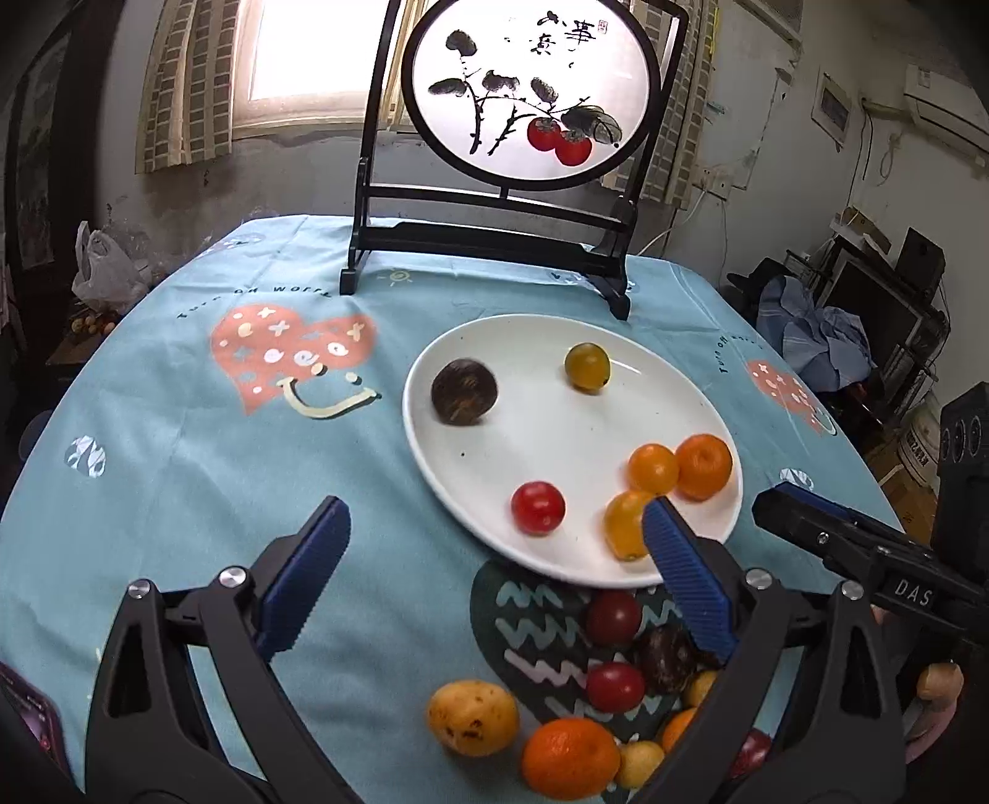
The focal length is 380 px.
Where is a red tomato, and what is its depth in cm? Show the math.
Location: (537, 503)
Edges: (511, 508), (565, 508)
Size in the image = 565 - 511 = 54 px
Physical size: about 2.9 cm
Distance = focal length * physical size / size in the image = 380 * 2.9 / 54 = 20.4 cm
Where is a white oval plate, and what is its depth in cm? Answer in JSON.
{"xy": [547, 431], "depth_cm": 27.8}
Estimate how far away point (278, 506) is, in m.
0.188
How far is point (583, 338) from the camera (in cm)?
35.4
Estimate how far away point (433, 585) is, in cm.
17.9
